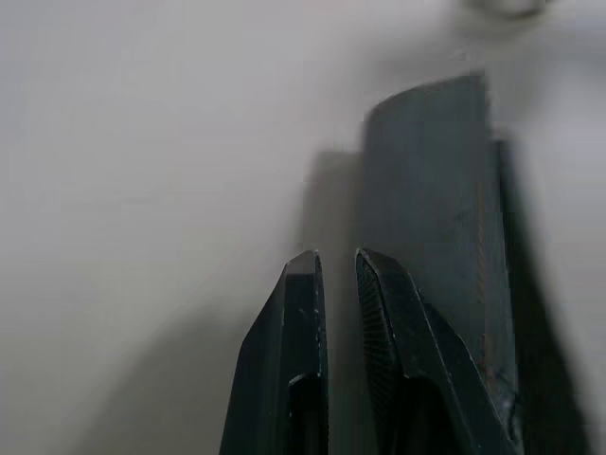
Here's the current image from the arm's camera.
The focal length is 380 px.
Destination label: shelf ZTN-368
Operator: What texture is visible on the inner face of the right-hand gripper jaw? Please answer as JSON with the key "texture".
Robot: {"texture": "ridged"}
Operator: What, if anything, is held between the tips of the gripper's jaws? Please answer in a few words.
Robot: Nothing; the gap is empty.
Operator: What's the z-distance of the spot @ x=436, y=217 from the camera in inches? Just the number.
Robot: 4.1
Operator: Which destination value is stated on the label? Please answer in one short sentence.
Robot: The stated destination is shelf ZTN-368.
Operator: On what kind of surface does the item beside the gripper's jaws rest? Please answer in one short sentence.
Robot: The item rests on a pale, smooth surface.
